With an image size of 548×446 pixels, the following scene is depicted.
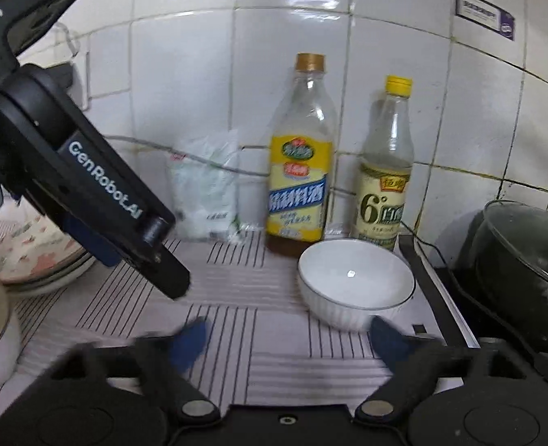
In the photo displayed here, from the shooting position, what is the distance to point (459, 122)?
1.254ft

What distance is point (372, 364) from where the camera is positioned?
25.0cm

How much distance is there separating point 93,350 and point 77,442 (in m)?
0.045

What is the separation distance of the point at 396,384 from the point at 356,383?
0.668 feet

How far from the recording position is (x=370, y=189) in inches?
13.86

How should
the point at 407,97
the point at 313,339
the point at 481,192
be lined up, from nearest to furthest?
1. the point at 313,339
2. the point at 407,97
3. the point at 481,192

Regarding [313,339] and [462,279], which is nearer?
[313,339]

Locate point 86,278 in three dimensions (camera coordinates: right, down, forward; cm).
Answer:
(-25.0, 6.7, 34.0)

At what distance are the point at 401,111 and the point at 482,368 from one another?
1.065 feet

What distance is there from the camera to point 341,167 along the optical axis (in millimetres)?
427

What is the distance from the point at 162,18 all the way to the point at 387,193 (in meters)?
0.385

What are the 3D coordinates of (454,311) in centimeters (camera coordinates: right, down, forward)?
(22.2, 10.4, 31.2)

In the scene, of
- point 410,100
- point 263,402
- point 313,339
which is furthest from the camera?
point 410,100

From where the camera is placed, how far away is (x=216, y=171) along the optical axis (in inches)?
15.46

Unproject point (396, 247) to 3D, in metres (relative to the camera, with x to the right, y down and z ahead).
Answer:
(0.188, 0.035, 0.437)

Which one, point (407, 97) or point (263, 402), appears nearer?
point (263, 402)

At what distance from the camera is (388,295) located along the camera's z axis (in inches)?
11.94

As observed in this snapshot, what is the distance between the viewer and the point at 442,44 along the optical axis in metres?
0.330

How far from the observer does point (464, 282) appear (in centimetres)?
37.7

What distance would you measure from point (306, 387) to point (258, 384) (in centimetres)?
4.1

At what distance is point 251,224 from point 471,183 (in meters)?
0.372

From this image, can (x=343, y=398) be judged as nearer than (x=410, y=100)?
Yes

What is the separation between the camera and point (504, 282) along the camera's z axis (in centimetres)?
27.6
